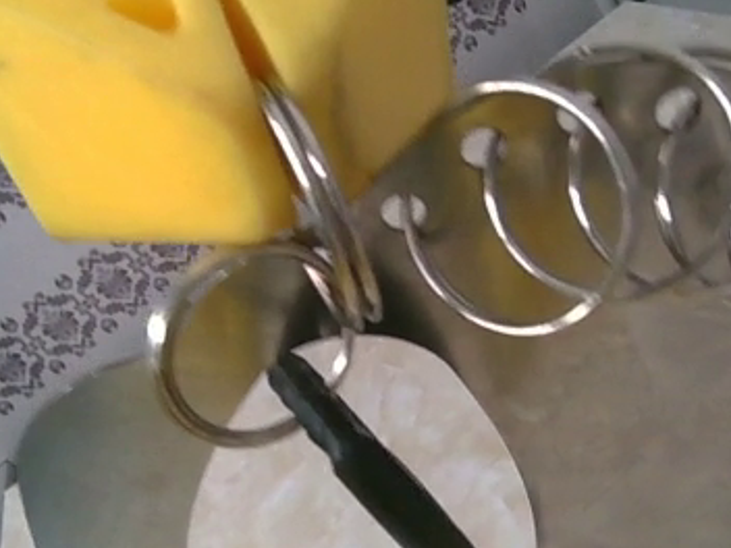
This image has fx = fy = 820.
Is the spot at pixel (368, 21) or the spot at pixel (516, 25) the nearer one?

spot at pixel (368, 21)

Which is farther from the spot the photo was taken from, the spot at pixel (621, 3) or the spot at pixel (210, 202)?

spot at pixel (621, 3)

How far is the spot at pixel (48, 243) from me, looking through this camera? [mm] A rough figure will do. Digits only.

704

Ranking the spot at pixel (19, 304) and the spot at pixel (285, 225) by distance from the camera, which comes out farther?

spot at pixel (19, 304)

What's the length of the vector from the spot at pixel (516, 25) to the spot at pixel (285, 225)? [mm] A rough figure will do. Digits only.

751

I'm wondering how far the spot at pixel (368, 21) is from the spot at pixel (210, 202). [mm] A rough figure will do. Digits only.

21

